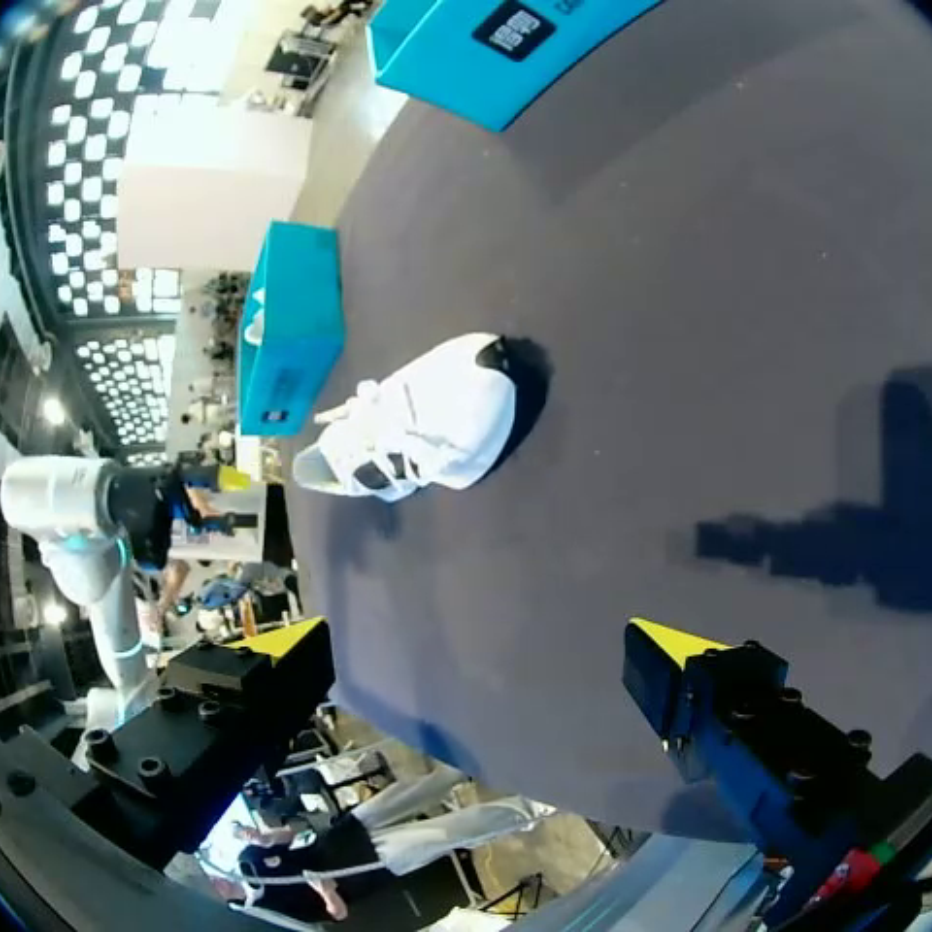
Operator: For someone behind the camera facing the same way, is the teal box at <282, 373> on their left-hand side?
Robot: yes
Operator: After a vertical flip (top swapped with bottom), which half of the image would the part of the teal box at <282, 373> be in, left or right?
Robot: left
